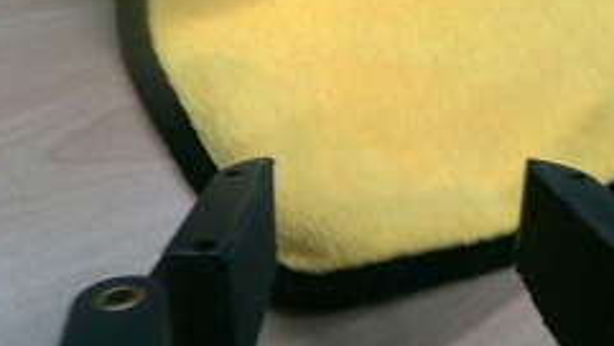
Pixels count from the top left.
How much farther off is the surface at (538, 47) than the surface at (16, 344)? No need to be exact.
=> It's 4 inches deeper.
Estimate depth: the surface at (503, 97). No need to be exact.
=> It's roughly 8 inches from the lens.
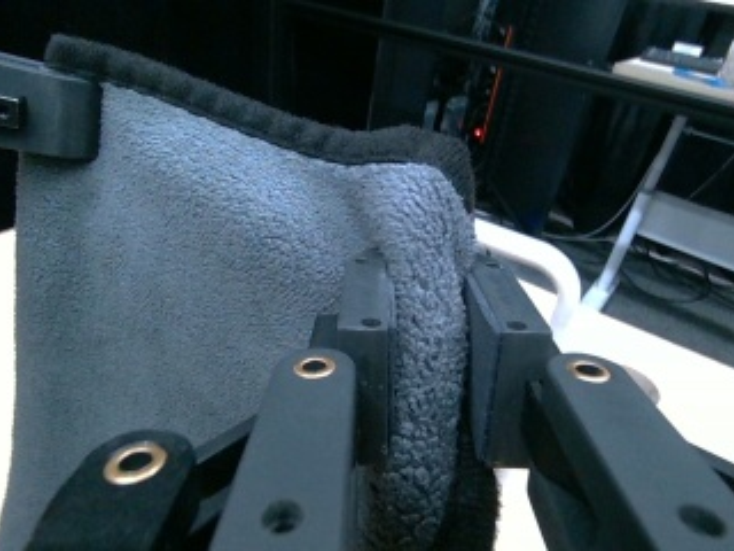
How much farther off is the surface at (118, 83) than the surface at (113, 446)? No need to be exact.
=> It's 4 inches deeper.
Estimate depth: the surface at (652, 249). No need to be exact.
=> It's roughly 73 inches from the lens.
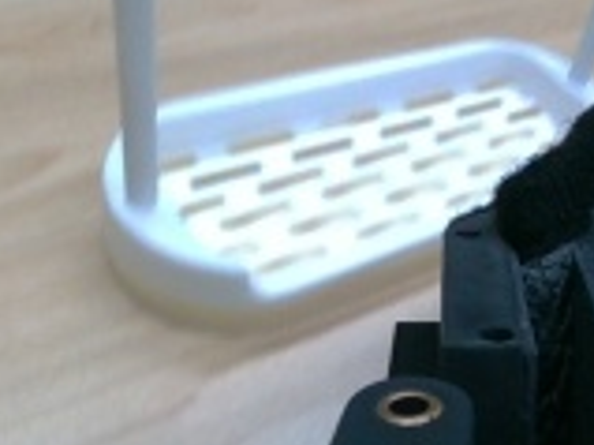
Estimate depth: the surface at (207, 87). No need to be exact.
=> It's roughly 11 inches from the lens.
